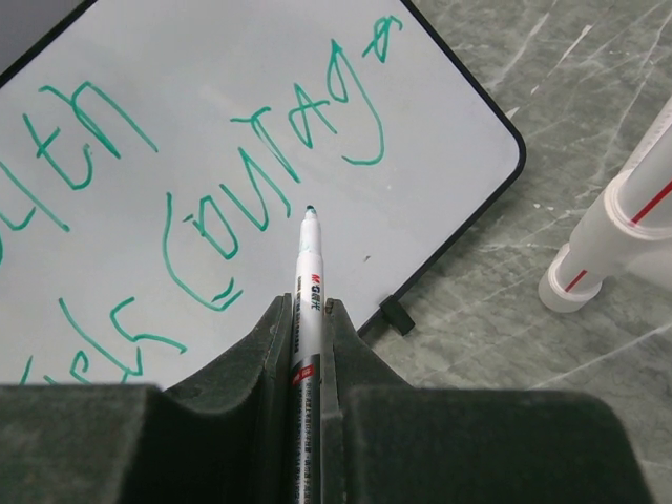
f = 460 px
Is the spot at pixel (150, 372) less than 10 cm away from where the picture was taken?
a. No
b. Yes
a. No
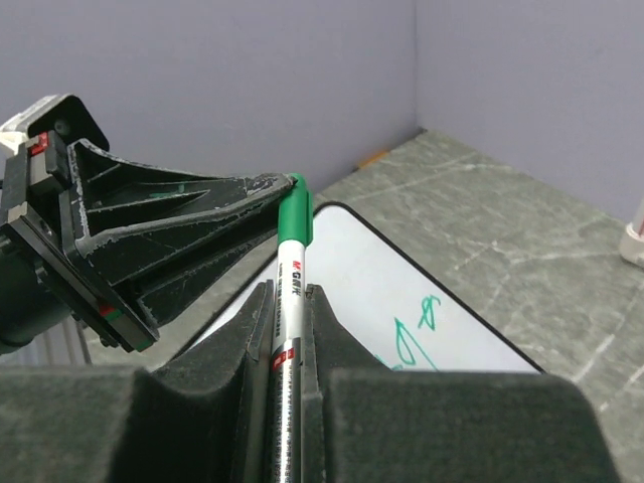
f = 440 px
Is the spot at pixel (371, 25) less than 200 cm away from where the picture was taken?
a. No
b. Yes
b. Yes
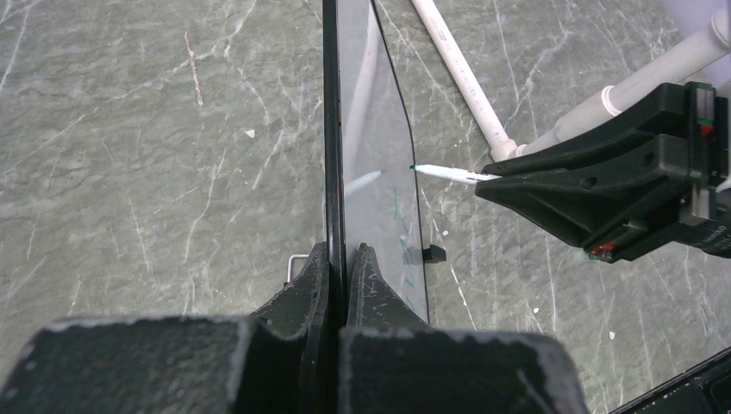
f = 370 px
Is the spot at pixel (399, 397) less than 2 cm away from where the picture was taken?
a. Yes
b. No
b. No
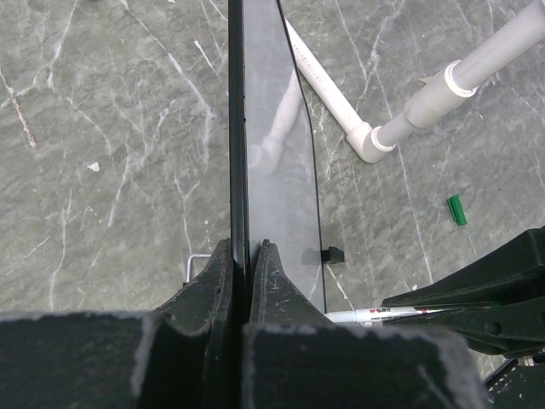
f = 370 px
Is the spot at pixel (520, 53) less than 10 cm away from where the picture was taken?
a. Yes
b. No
b. No
